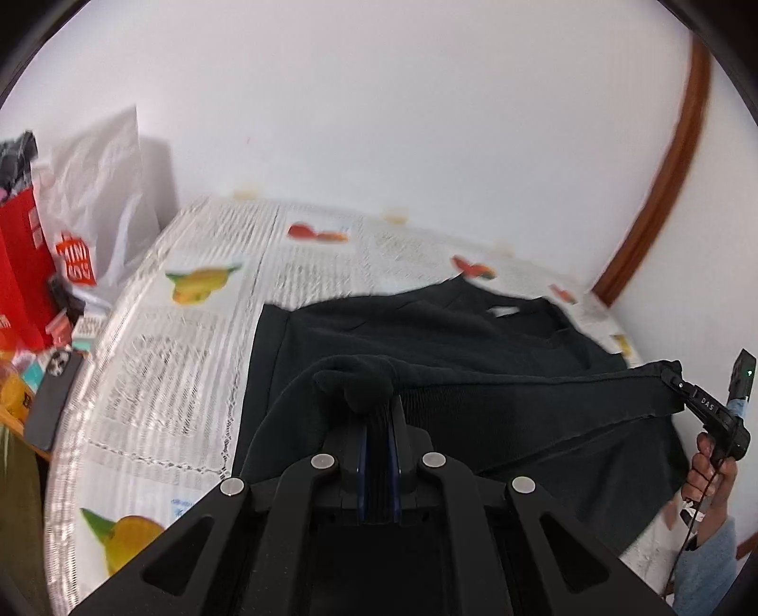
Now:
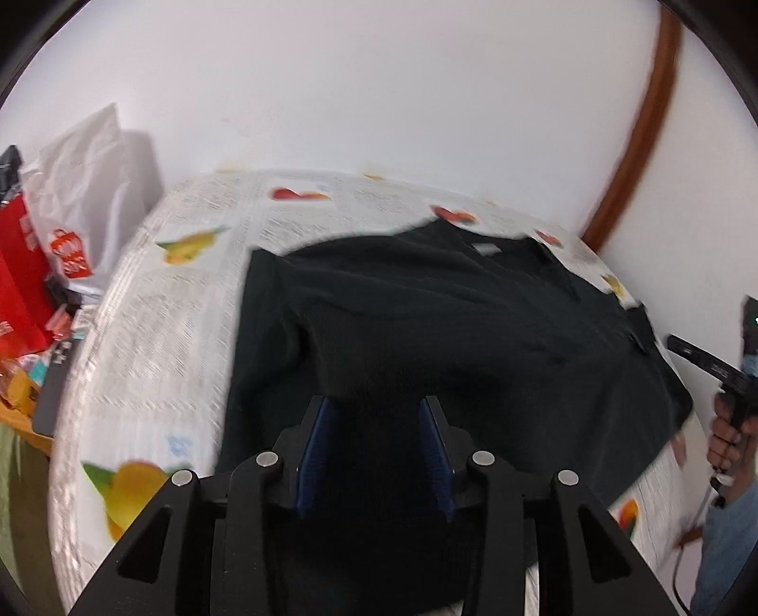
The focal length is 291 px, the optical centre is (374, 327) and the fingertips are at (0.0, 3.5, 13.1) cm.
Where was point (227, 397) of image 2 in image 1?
[233, 464]
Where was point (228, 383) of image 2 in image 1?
[235, 449]
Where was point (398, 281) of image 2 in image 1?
[415, 350]
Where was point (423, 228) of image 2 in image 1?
[442, 284]
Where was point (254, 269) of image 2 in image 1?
[266, 323]
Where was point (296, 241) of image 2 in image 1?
[311, 290]
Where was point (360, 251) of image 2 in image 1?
[379, 312]
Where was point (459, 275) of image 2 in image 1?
[475, 341]
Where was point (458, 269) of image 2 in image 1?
[475, 335]
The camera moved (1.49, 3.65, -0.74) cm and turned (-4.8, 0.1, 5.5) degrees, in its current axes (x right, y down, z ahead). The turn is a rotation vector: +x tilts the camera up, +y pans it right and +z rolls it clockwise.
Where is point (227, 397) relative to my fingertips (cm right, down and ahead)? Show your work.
In image 1: (233, 464)
Lens distortion: too large to triangulate
Depth: about 16.4 cm
Right of the camera: about -9.4 cm
Down from the camera: about 4.5 cm
From the fingertips = (right, down, depth) - fingertips = (-9.4, 4.5, 16.4) - (0.0, 3.5, 13.1) = (-9.4, 1.0, 3.3) cm
Between the fingers? no
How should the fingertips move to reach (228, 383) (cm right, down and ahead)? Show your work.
In image 1: (235, 449)
Lens distortion: too large to triangulate
Depth: about 17.8 cm
Right of the camera: about -9.9 cm
Down from the camera: about 3.8 cm
From the fingertips = (right, down, depth) - fingertips = (-9.9, 3.8, 17.8) - (0.0, 3.5, 13.1) = (-9.9, 0.3, 4.7) cm
Between the fingers? no
